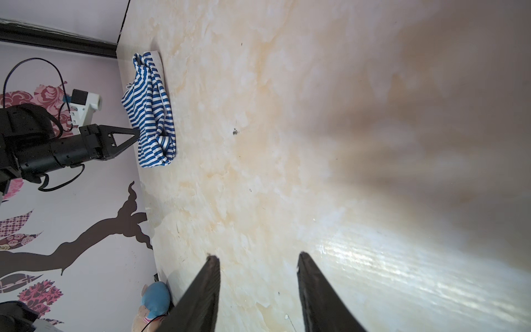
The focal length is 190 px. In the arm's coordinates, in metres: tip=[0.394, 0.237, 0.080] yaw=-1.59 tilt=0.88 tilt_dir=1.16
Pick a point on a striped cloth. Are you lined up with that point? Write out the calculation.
Striped cloth: at (144, 100)
Going straight down, the gripper lands at: (322, 219)
Error right in the image ≈ -0.333 m
Error up in the image ≈ 0.106 m
Image right, in the arm's axes = (cos(yaw), sin(yaw)) = (cos(-1.59), sin(-1.59)) = (-0.019, -1.000)
Image up, in the arm's axes = (-sin(yaw), cos(yaw)) = (1.000, -0.019)
Move = error right × image right + error up × image up = -0.333 × (-0.019, -1.000) + 0.106 × (1.000, -0.019) = (0.112, 0.331) m
New position = tip + move = (0.394, 0.237) + (0.112, 0.331) = (0.506, 0.568) m
Distance to move = √(0.112² + 0.331²) = 0.349 m
Lined up (within 0.02 m)? 0.349 ≥ 0.02, so no
